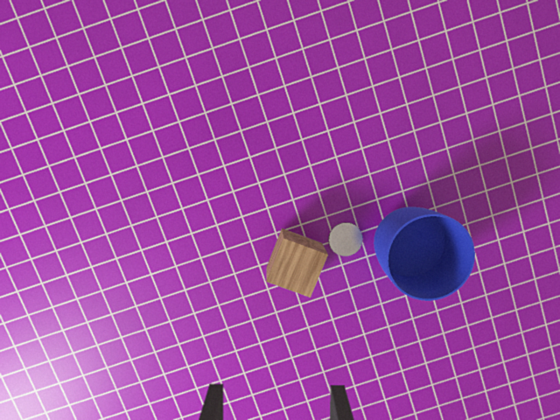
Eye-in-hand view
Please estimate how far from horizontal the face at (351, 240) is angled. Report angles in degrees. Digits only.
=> 0
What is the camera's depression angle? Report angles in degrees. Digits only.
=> 80
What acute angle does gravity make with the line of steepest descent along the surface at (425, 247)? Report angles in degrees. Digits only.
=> 90
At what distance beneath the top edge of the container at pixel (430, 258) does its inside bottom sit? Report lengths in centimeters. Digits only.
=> 4
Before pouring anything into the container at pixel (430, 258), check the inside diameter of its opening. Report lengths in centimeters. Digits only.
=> 5
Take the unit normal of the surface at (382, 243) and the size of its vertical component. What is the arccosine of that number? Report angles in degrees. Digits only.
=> 89
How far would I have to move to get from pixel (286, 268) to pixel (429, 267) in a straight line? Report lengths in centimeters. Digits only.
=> 10
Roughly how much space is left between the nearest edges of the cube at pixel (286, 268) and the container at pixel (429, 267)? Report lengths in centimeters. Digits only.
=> 3
